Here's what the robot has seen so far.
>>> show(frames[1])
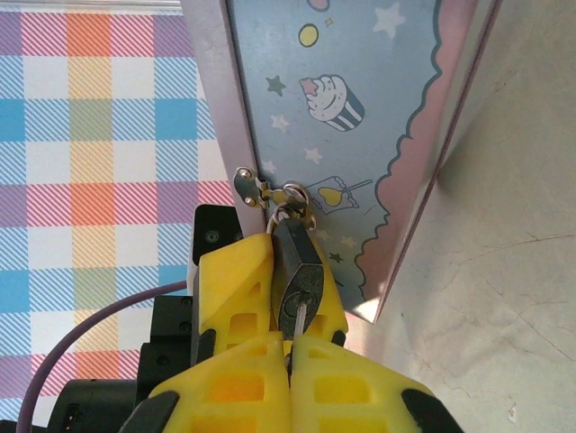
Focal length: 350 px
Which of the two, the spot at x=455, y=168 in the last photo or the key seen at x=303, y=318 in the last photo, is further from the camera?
Of the pair the spot at x=455, y=168 in the last photo and the key seen at x=303, y=318 in the last photo, the one farther out is the spot at x=455, y=168 in the last photo.
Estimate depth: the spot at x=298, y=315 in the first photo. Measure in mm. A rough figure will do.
The camera is separated from the spot at x=298, y=315 in the first photo by 110 mm.
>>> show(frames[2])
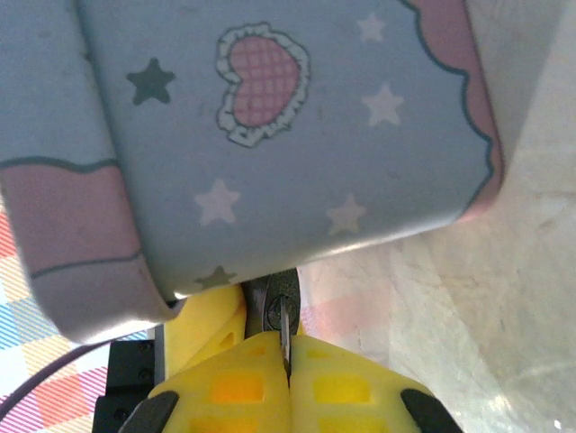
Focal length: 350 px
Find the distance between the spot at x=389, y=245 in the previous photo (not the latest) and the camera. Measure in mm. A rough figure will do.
From the look of it, the spot at x=389, y=245 in the previous photo (not the latest) is 135 mm from the camera.
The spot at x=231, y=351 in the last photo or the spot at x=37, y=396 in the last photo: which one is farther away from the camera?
Given the spot at x=231, y=351 in the last photo and the spot at x=37, y=396 in the last photo, the farther one from the lens is the spot at x=37, y=396 in the last photo.
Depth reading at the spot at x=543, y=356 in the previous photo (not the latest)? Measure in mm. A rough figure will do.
The spot at x=543, y=356 in the previous photo (not the latest) lies at roughly 159 mm from the camera.
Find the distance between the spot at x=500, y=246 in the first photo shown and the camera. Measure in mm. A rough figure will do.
The camera is separated from the spot at x=500, y=246 in the first photo shown by 186 mm.
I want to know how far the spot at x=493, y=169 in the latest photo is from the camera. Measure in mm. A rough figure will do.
The spot at x=493, y=169 in the latest photo has a depth from the camera of 60 mm.
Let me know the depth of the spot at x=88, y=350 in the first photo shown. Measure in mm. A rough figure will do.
The spot at x=88, y=350 in the first photo shown appears at a camera distance of 728 mm.
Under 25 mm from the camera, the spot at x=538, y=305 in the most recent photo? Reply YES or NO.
NO.
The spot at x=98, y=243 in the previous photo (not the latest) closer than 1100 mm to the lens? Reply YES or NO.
YES.
